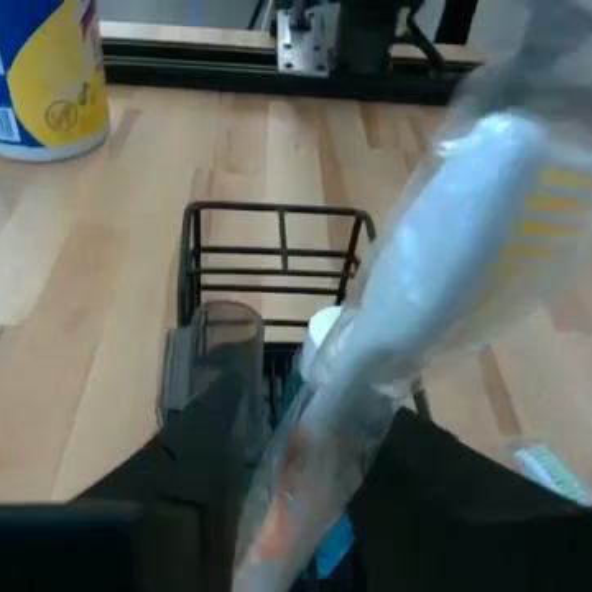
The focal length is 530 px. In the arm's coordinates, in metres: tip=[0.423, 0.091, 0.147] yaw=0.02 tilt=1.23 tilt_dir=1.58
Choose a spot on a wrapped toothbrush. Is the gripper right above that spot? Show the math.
Wrapped toothbrush: at (433, 280)
Where the gripper would land: below the image
Error right in the image ≈ 0.015 m
Error up in the image ≈ -0.017 m (measured in the arm's xy plane; from this camera angle, the point appears above the landing spot)
Image right, in the arm's axes = (cos(yaw), sin(yaw)) = (cos(0.02), sin(0.02)) = (1.000, 0.020)
Image up, in the arm's axes = (-sin(yaw), cos(yaw)) = (-0.020, 1.000)
Move = error right × image right + error up × image up = 0.015 × (1.000, 0.020) + (-0.017) × (-0.020, 1.000) = (0.015, -0.017) m
New position = tip + move = (0.423, 0.091) + (0.015, -0.017) = (0.438, 0.074) m
Length of the move = √(0.015² + (-0.017)²) = 0.023 m
Lined up (within 0.02 m)? 0.023 ≥ 0.02, so no
